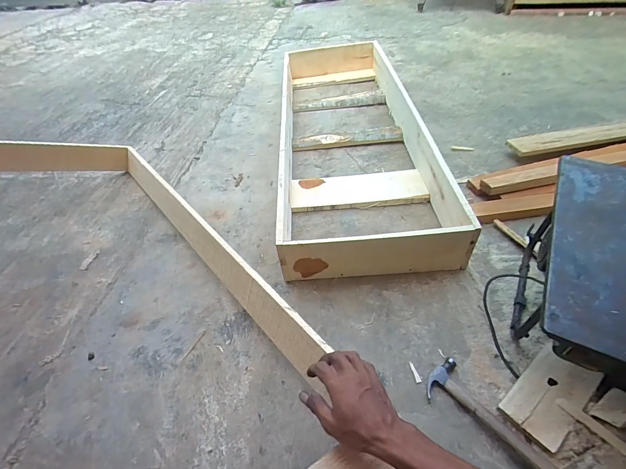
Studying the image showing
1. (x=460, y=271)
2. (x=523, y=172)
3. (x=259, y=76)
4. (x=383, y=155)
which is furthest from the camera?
(x=259, y=76)

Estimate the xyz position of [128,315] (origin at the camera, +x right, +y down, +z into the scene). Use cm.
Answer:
(-47.3, 20.7, 81.5)

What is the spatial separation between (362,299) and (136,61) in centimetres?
217.5

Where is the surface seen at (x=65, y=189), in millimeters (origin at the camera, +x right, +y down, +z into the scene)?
(-921, -167, 1180)

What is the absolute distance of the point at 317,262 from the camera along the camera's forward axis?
78.9 cm

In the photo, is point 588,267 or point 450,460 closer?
point 450,460

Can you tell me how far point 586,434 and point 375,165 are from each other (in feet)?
2.93

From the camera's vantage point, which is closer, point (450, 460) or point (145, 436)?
point (450, 460)

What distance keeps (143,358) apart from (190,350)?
0.11 metres

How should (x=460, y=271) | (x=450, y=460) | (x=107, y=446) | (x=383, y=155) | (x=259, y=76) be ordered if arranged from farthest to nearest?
(x=259, y=76) > (x=383, y=155) > (x=460, y=271) > (x=107, y=446) > (x=450, y=460)

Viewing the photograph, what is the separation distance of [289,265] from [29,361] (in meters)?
0.65

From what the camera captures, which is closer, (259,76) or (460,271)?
(460,271)

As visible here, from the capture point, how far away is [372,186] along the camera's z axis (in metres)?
1.05

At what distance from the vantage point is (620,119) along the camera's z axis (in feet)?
3.99

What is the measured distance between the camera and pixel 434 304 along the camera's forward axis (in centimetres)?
76.6

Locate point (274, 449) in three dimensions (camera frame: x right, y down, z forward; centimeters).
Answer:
(-7.2, 39.7, 58.8)

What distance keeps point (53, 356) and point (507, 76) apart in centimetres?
196.6

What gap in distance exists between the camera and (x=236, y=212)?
104.9cm

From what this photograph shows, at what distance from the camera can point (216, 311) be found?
0.80 m

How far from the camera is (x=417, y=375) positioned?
0.66 meters

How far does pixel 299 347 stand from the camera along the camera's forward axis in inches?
25.10

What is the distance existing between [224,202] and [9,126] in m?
1.30

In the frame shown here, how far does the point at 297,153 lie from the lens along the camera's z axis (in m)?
1.23
